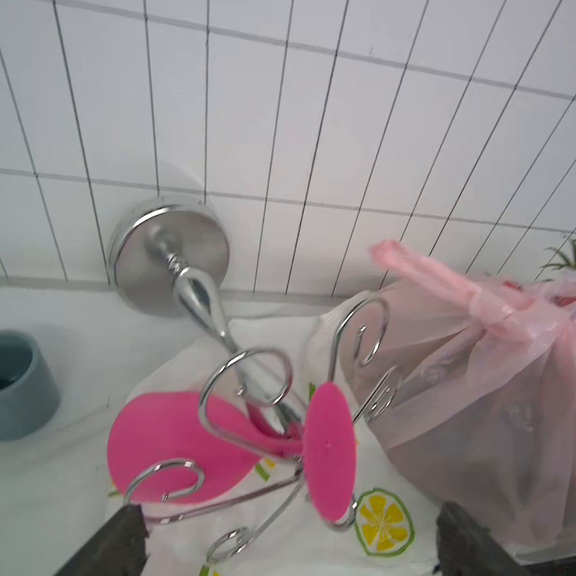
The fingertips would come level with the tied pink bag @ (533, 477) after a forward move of 14.3 cm.
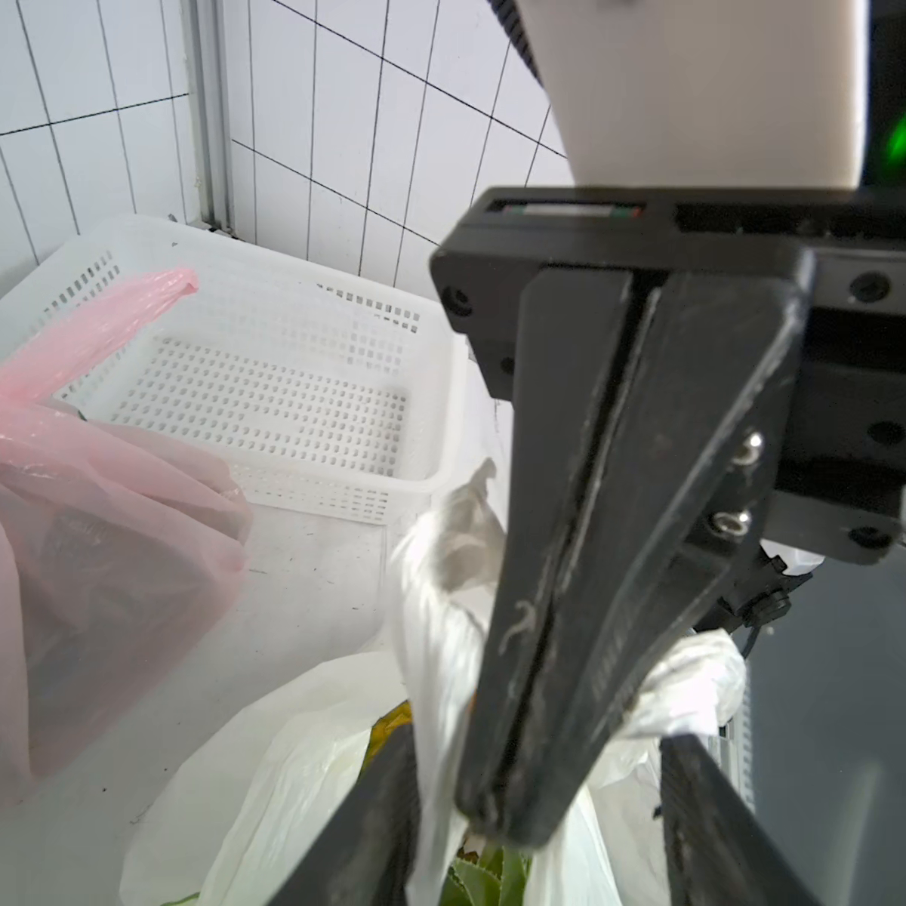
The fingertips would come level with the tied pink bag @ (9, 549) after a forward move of 12.6 cm.
